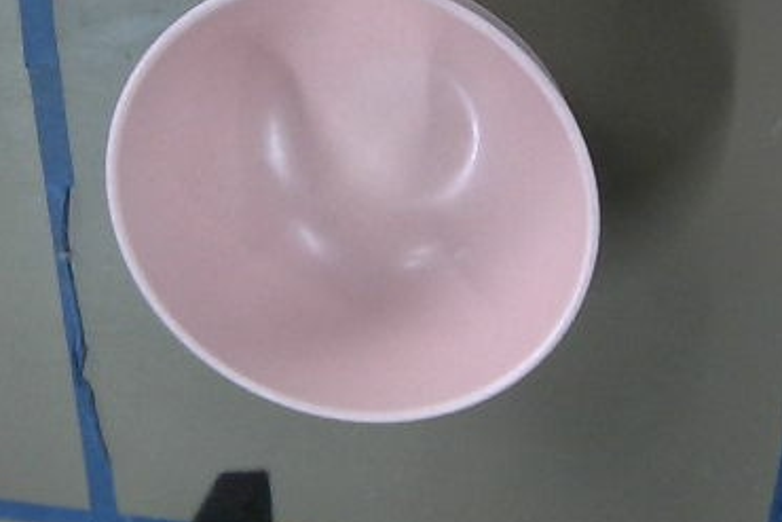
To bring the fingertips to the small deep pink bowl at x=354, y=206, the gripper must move 5.4 cm left, 2.3 cm up and 13.1 cm forward.
